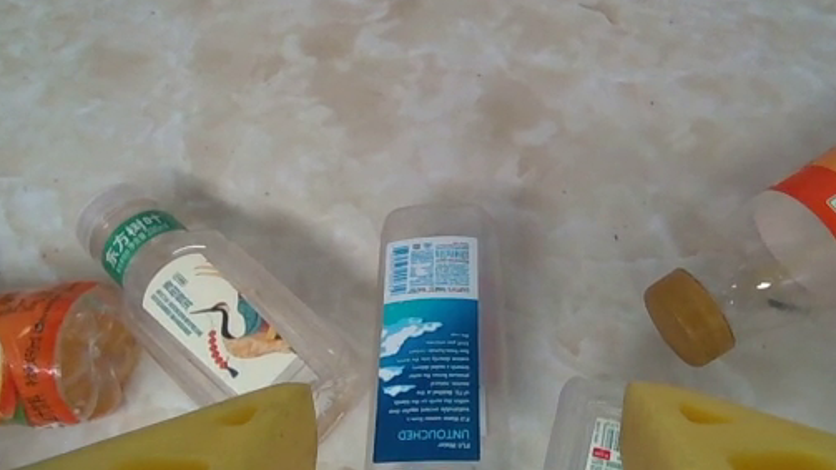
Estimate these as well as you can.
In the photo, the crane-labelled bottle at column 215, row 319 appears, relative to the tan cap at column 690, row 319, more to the left.
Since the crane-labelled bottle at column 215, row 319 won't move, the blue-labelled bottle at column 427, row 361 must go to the left in the image to meet it.
